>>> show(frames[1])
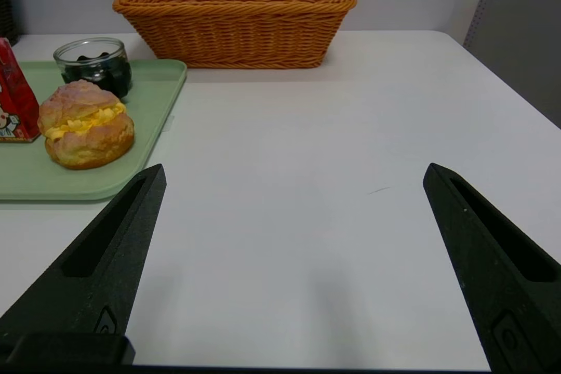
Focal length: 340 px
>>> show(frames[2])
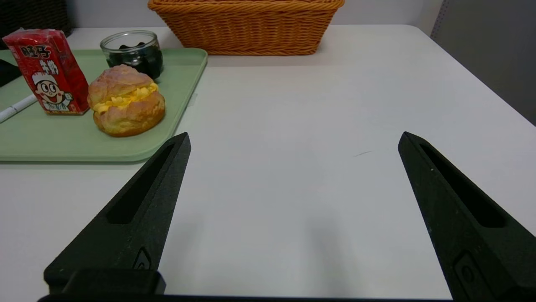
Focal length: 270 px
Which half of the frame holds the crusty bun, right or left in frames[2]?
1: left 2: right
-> 1
